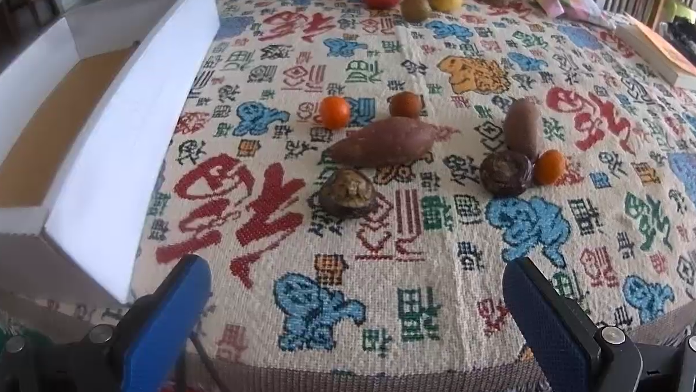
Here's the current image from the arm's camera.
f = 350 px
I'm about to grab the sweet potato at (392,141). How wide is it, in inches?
The sweet potato at (392,141): about 1.5 inches.
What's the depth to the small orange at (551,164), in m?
0.269 meters from the camera.
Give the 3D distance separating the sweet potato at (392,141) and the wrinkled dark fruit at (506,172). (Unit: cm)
I get 9.8 centimeters.
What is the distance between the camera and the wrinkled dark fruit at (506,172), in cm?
Around 26.8 centimeters.
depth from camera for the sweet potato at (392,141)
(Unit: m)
Close to 0.285 meters.
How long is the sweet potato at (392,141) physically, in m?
It's about 0.090 meters long.
